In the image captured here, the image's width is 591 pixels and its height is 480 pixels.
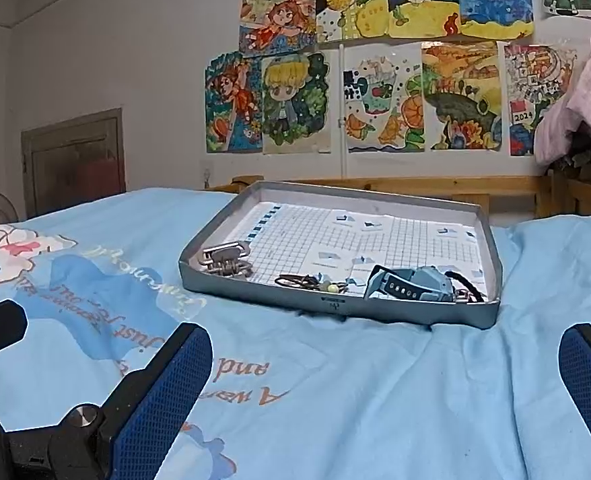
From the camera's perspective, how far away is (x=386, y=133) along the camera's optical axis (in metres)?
1.293

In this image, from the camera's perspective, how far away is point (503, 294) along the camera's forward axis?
38.5 centimetres

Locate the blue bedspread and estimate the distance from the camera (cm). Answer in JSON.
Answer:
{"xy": [445, 462], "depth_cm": 19.1}

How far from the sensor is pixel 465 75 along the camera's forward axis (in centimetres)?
115.9

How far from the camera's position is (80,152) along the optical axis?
1.823m

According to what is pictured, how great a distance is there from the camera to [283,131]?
1418 mm

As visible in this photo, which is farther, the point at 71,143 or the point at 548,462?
the point at 71,143

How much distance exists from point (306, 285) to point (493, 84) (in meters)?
1.055

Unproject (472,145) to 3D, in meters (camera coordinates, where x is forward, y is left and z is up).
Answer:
(1.201, -0.556, 0.300)

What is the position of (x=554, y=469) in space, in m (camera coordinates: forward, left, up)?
(0.157, -0.123, -0.122)

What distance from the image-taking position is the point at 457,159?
48.41 inches

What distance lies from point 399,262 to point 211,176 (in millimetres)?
1198

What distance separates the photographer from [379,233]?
0.547 m

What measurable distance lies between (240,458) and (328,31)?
1.367 metres

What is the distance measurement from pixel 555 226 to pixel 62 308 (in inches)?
23.97

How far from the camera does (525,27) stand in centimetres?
104.7

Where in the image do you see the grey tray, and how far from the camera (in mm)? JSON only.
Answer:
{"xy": [216, 277], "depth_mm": 435}

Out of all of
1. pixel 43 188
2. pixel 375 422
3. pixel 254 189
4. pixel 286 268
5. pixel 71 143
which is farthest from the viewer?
pixel 43 188

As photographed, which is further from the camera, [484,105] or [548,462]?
[484,105]
